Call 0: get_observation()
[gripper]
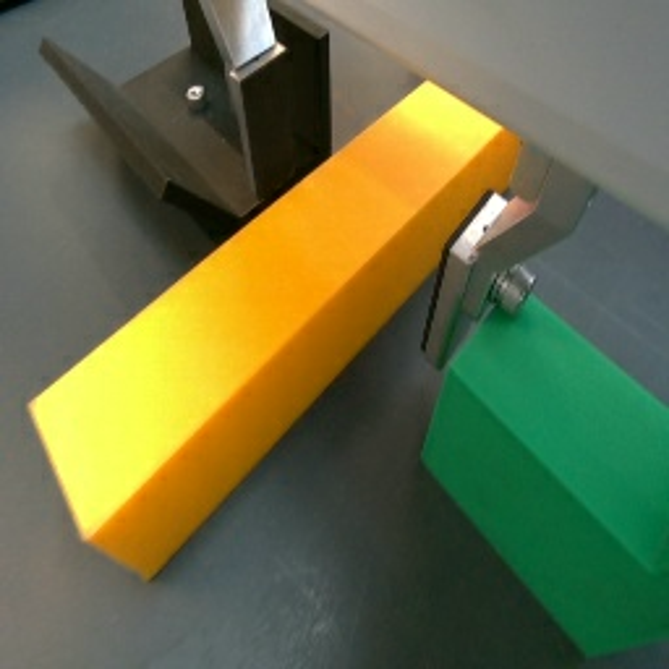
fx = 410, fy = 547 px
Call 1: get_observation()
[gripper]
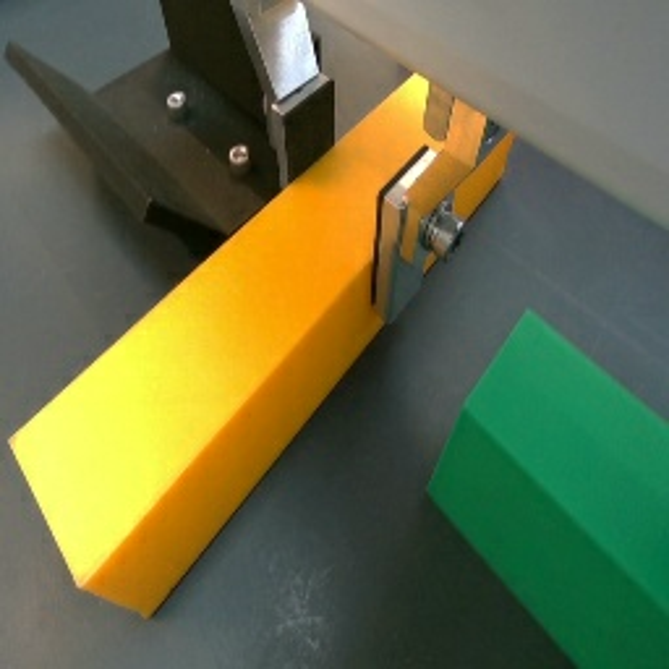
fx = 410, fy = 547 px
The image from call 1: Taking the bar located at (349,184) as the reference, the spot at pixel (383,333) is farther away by 21mm.
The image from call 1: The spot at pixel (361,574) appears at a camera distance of 121mm.
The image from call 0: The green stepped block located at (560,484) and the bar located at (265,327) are 80mm apart.
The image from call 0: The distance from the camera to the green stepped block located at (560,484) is 88mm.
